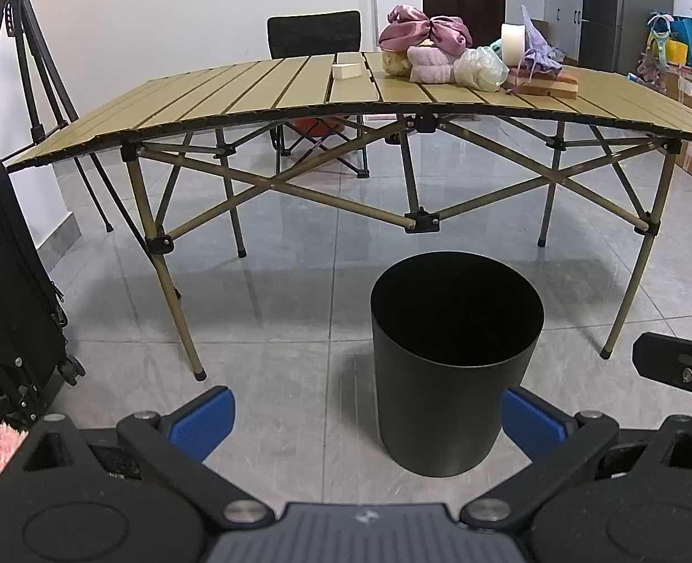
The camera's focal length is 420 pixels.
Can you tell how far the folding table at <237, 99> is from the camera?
roughly 49.5 cm
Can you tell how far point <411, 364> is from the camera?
roughly 43.2 cm
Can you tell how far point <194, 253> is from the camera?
roughly 112.1 cm
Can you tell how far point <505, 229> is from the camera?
roughly 113.2 cm
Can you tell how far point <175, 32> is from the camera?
roughly 172.5 cm
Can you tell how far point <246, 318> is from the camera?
roughly 89.5 cm
